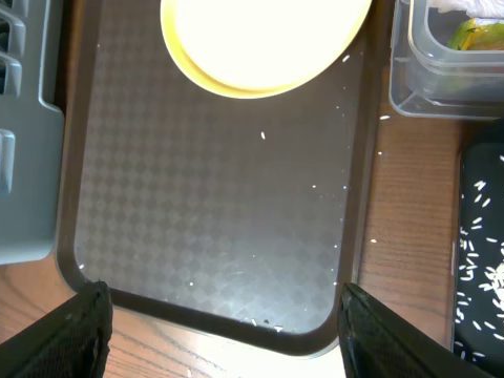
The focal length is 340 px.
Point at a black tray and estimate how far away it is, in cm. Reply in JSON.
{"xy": [213, 213], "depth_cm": 31.7}
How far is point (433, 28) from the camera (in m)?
0.244
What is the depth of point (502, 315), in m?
0.234
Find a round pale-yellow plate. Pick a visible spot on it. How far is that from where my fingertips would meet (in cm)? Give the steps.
Where the fingertips would meet: pixel (219, 312), depth ≈ 9.5 cm
Round pale-yellow plate: pixel (250, 46), depth ≈ 30.5 cm
Forward = object depth − fingertip depth = 30.5 − 9.5 = 21.0 cm
Right of the fingertips ≈ 2.7 cm
Down from the fingertips ≈ -16.1 cm
Total distance = √(forward² + right² + down²) = √(21.0² + 2.7² + (-16.1)²) = 26.6 cm
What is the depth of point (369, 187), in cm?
27.2
